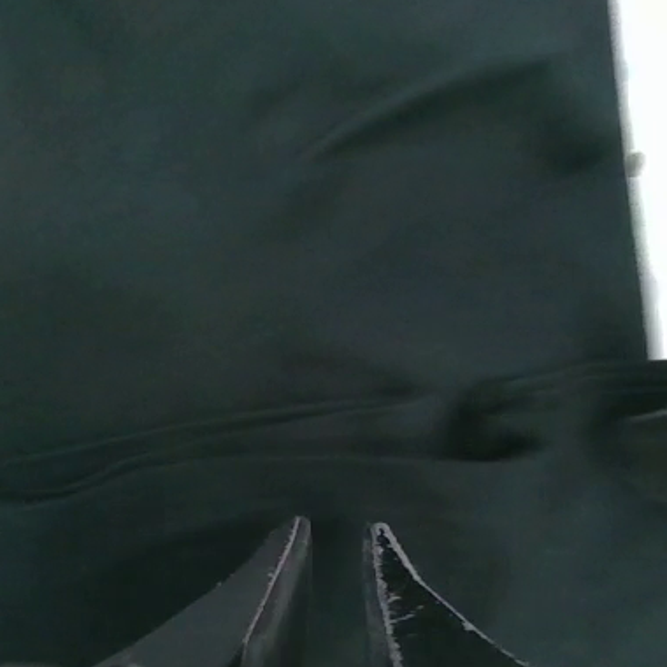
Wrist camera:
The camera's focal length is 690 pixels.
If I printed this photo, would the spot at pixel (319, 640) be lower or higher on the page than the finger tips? lower
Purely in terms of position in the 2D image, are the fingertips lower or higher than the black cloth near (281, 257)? lower
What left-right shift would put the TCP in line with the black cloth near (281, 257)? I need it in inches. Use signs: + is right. -0.6
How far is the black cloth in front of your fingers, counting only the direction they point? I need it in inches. 2.8
